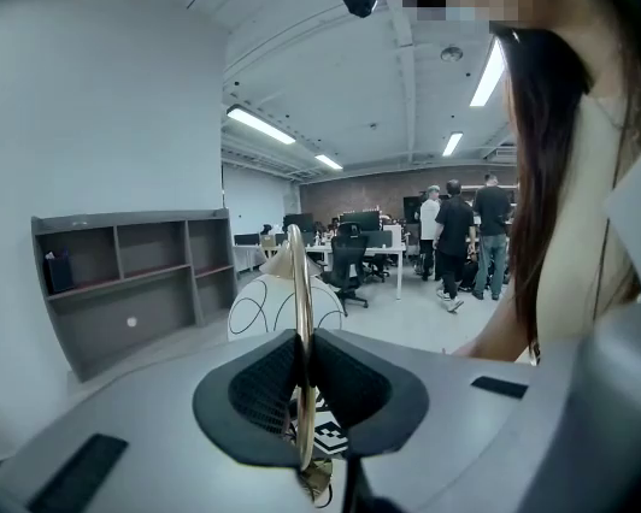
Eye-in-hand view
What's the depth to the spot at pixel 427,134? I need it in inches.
113.6in

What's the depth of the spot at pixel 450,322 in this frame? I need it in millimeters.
1776mm

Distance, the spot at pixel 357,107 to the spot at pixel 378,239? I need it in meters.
1.939m

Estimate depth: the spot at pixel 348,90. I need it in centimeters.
176.8cm

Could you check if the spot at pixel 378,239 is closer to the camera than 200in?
yes

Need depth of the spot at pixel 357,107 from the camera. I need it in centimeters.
215.3cm

